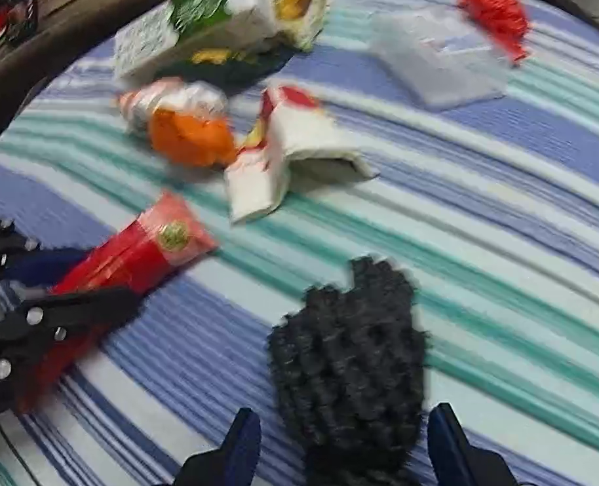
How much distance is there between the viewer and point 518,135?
0.202 metres

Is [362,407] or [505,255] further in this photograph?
[505,255]

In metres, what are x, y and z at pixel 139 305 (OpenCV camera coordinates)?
(-0.077, 0.027, 0.181)

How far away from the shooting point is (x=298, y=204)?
196mm

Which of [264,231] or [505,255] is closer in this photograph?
[505,255]

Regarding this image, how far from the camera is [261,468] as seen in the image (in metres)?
0.130

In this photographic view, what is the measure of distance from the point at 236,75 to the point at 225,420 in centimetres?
21.5

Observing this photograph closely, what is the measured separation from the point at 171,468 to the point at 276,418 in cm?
4.9

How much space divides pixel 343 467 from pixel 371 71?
0.786 ft

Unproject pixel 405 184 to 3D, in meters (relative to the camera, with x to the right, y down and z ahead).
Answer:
(0.051, -0.030, 0.192)

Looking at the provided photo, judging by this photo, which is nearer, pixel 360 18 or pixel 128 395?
pixel 128 395

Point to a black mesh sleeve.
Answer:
(354, 361)

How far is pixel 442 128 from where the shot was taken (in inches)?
8.34

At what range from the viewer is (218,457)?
8.5cm

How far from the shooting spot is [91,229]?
0.219 metres

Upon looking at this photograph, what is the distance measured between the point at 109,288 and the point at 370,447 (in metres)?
0.124

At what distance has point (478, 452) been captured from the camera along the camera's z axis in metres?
0.079

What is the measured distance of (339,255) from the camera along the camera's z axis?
176 millimetres
